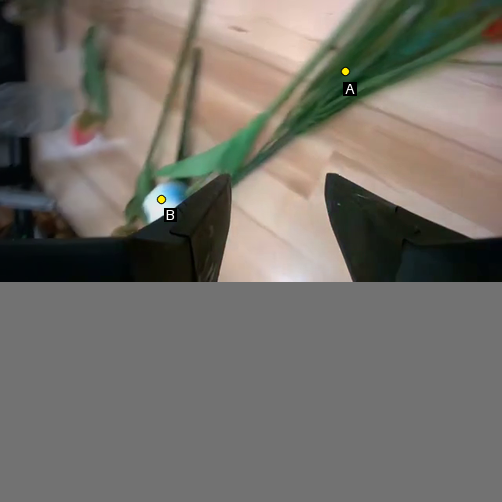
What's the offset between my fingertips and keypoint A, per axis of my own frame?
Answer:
4.2 cm right, then 4.2 cm up, then 5.7 cm forward
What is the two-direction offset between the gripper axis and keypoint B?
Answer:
9.4 cm left, then 7.2 cm down
